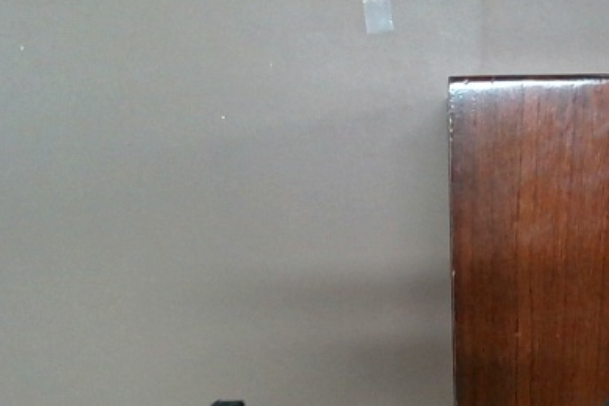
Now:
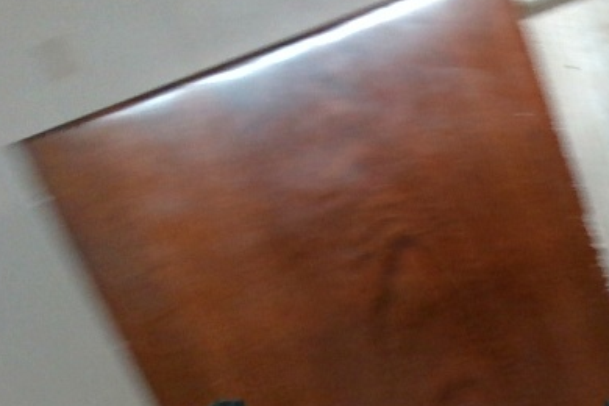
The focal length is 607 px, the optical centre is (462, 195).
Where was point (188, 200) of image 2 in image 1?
[562, 172]
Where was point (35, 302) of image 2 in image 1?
[263, 212]
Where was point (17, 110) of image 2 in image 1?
[325, 46]
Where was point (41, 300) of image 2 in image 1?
[269, 213]
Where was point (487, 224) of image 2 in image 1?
out of view
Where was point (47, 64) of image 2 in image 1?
[366, 18]
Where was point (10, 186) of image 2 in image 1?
[289, 106]
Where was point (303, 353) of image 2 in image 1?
[596, 336]
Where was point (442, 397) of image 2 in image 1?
out of view
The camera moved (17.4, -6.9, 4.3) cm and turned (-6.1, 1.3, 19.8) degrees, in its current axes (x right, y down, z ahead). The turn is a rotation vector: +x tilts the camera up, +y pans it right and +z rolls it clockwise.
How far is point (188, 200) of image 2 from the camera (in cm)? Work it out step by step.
In image 1: (562, 172)
Lens distortion: small
Corrected for the turn = (562, 172) rotated by (6.1, -1.3, -19.8) degrees = (524, 78)
Shift in x = 524 - 188 = 336 px
Pixels from centre = 524 - 462 = 62 px
Depth = (focal length × move right - pixels from centre × move ahead) / shift = (607 × 17.4 - 62 × 4.3) / 336 = (10561.8 - 266.6) / 336 = 10295.2 / 336 = 30.6 cm
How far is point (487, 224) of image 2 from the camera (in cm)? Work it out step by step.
In image 1: out of view, so can't triangulate
Estimated depth ≈ 32.3 cm
